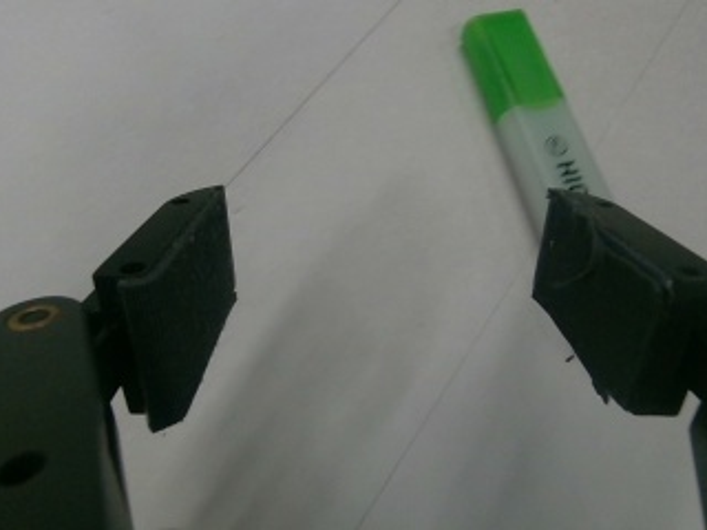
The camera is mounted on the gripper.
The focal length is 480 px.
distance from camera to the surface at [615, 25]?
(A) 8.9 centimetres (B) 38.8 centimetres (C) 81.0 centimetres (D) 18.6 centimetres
(D) 18.6 centimetres
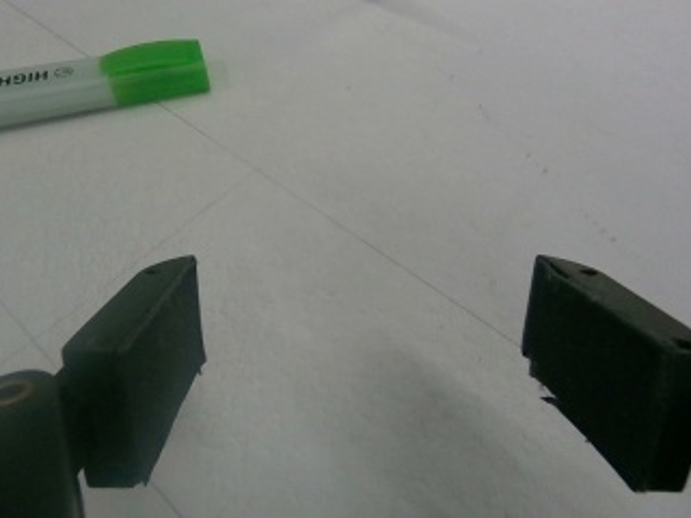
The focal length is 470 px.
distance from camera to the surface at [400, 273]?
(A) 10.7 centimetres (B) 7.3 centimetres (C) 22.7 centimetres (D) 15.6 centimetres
(D) 15.6 centimetres
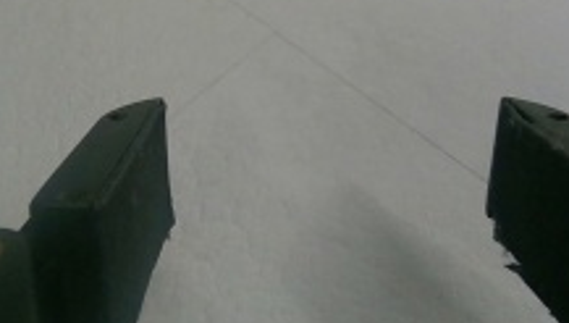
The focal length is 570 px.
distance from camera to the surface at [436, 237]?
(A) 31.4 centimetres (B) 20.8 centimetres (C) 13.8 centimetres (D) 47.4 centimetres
(C) 13.8 centimetres
